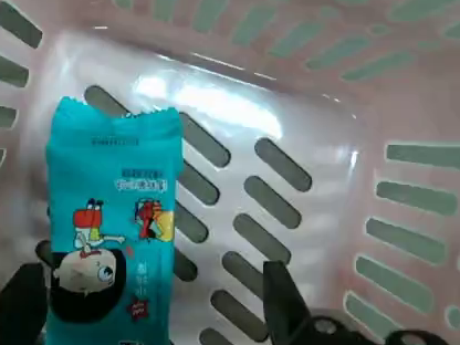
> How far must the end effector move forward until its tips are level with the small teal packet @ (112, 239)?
about 6 millimetres
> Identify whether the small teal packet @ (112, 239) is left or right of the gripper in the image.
left
